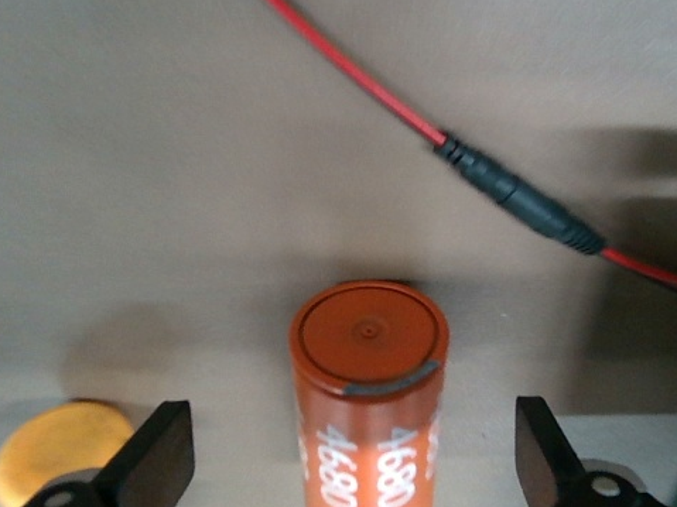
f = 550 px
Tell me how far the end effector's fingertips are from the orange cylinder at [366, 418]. About 1.0 inches.
